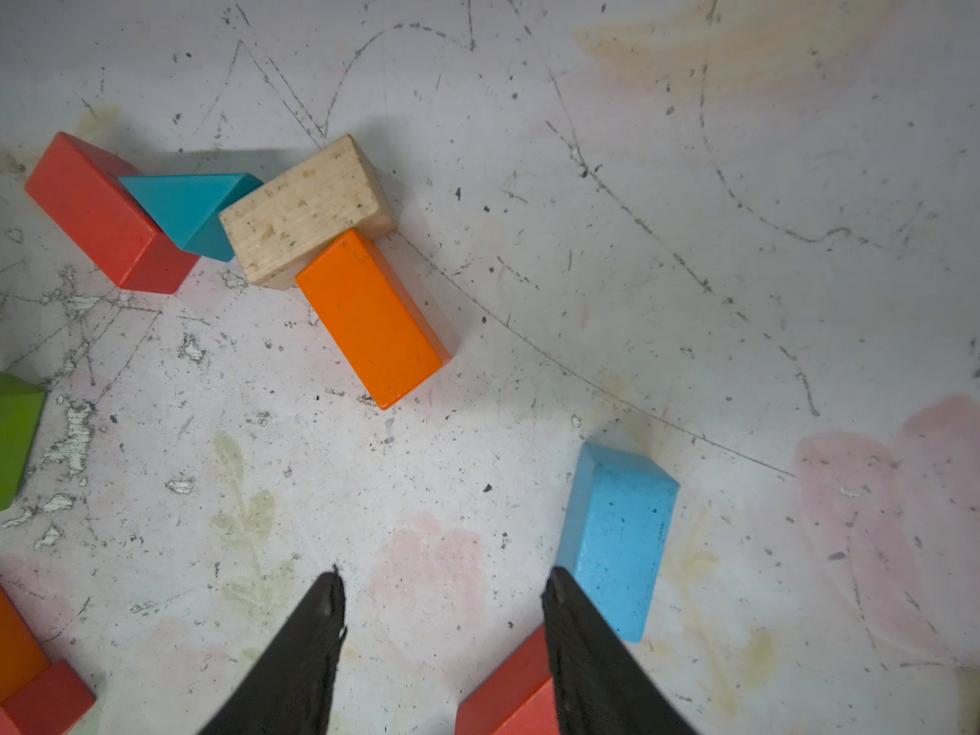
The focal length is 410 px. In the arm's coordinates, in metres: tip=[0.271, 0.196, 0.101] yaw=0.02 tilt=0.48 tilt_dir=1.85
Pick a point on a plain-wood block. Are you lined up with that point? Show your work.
Plain-wood block: at (323, 200)
Spot straight below the gripper: (467, 484)
Offset right in the image ≈ -0.053 m
Offset up in the image ≈ 0.106 m
Image right, in the arm's axes = (cos(yaw), sin(yaw)) = (cos(0.02), sin(0.02)) = (1.000, 0.020)
Image up, in the arm's axes = (-sin(yaw), cos(yaw)) = (-0.020, 1.000)
Move = offset right × image right + offset up × image up = -0.053 × (1.000, 0.020) + 0.106 × (-0.020, 1.000) = (-0.055, 0.105) m
Goal = tip + move = (0.271, 0.196) + (-0.055, 0.105) = (0.216, 0.301) m
Length of the move = √((-0.055)² + 0.105²) = 0.119 m
Lined up (within 0.02 m)? 0.119 ≥ 0.02, so no
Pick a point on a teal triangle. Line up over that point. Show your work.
Teal triangle: at (184, 203)
Spot straight below the gripper: (467, 484)
Offset right in the image ≈ -0.110 m
Offset up in the image ≈ 0.107 m
Image right, in the arm's axes = (cos(yaw), sin(yaw)) = (cos(0.02), sin(0.02)) = (1.000, 0.020)
Image up, in the arm's axes = (-sin(yaw), cos(yaw)) = (-0.020, 1.000)
Move = offset right × image right + offset up × image up = -0.110 × (1.000, 0.020) + 0.107 × (-0.020, 1.000) = (-0.112, 0.105) m
Goal = tip + move = (0.271, 0.196) + (-0.112, 0.105) = (0.159, 0.301) m
Length of the move = √((-0.112)² + 0.105²) = 0.154 m
Lined up already (within 0.02 m)? 0.154 ≥ 0.02, so no
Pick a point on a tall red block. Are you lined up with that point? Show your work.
Tall red block: at (74, 187)
Spot straight below the gripper: (467, 484)
Offset right in the image ≈ -0.159 m
Offset up in the image ≈ 0.115 m
Image right, in the arm's axes = (cos(yaw), sin(yaw)) = (cos(0.02), sin(0.02)) = (1.000, 0.020)
Image up, in the arm's axes = (-sin(yaw), cos(yaw)) = (-0.020, 1.000)
Move = offset right × image right + offset up × image up = -0.159 × (1.000, 0.020) + 0.115 × (-0.020, 1.000) = (-0.161, 0.112) m
Goal = tip + move = (0.271, 0.196) + (-0.161, 0.112) = (0.110, 0.308) m
Length of the move = √((-0.161)² + 0.112²) = 0.196 m
Lined up (within 0.02 m)? 0.196 ≥ 0.02, so no
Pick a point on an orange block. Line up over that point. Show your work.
Orange block: at (356, 294)
Spot straight below the gripper: (467, 484)
Offset right in the image ≈ -0.041 m
Offset up in the image ≈ 0.073 m
Image right, in the arm's axes = (cos(yaw), sin(yaw)) = (cos(0.02), sin(0.02)) = (1.000, 0.020)
Image up, in the arm's axes = (-sin(yaw), cos(yaw)) = (-0.020, 1.000)
Move = offset right × image right + offset up × image up = -0.041 × (1.000, 0.020) + 0.073 × (-0.020, 1.000) = (-0.042, 0.072) m
Goal = tip + move = (0.271, 0.196) + (-0.042, 0.072) = (0.229, 0.268) m
Length of the move = √((-0.042)² + 0.072²) = 0.083 m
Lined up already (within 0.02 m)? 0.083 ≥ 0.02, so no
